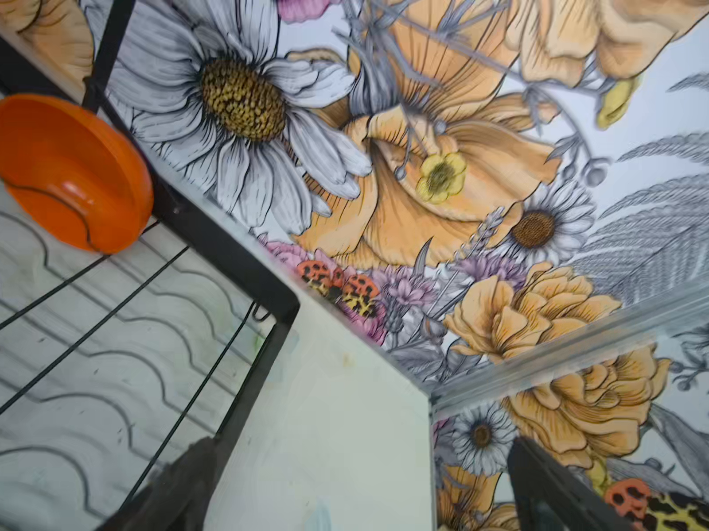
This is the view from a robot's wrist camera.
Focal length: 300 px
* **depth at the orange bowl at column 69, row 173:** 26.1 centimeters
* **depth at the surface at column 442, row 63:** 31.7 centimeters
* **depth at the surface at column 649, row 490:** 31.5 centimeters
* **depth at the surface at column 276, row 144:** 38.9 centimeters
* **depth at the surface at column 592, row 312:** 44.2 centimeters
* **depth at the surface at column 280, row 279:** 33.8 centimeters
